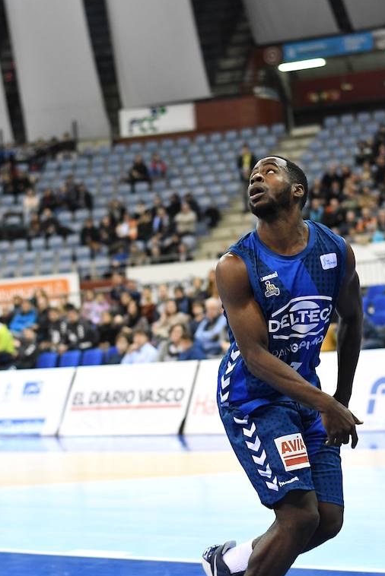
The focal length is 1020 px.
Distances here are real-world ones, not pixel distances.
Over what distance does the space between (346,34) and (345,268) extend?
28104 millimetres

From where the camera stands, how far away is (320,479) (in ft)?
13.4

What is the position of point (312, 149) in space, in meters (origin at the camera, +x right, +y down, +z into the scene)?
(3.22, -3.73, 27.50)

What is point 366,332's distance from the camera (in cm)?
1540

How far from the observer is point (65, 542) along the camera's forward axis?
24.5 ft

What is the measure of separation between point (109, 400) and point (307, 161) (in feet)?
43.4

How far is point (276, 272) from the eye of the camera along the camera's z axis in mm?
4072

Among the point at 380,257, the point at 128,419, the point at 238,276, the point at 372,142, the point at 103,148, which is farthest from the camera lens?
the point at 103,148

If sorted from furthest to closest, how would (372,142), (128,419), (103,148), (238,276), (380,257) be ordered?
(103,148) > (372,142) > (380,257) > (128,419) > (238,276)

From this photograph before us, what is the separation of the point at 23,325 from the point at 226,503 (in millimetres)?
12687

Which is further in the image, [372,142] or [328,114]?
[328,114]

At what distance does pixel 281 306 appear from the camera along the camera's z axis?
407cm

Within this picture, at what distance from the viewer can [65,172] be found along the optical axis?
3001 centimetres

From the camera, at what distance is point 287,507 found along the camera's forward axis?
3.95 metres

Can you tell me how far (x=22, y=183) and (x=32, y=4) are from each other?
553 centimetres

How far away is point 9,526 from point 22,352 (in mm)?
10655

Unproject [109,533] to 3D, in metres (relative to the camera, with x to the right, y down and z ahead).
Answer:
(-0.62, 1.86, 7.68)

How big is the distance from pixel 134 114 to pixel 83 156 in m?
2.09

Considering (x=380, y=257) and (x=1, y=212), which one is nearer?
(x=380, y=257)

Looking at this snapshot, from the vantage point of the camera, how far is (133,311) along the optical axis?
18509 millimetres

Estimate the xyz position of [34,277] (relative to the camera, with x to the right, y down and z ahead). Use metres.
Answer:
(-3.66, -0.24, 23.70)

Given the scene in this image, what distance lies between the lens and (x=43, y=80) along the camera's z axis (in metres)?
31.4

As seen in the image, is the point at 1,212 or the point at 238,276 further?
the point at 1,212
